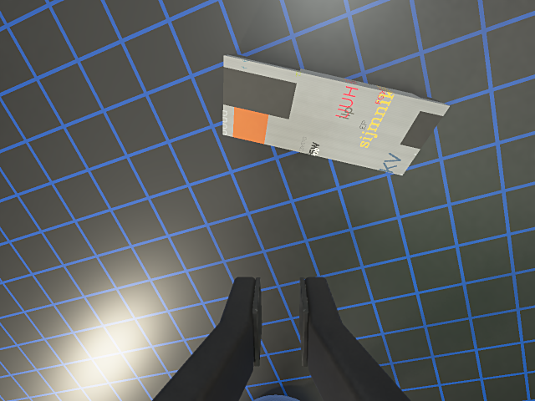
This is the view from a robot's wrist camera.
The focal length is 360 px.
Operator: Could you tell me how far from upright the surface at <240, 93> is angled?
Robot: approximately 59 deg
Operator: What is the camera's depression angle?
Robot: approximately 65 deg
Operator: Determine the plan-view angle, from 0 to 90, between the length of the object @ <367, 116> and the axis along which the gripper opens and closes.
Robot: approximately 13 deg
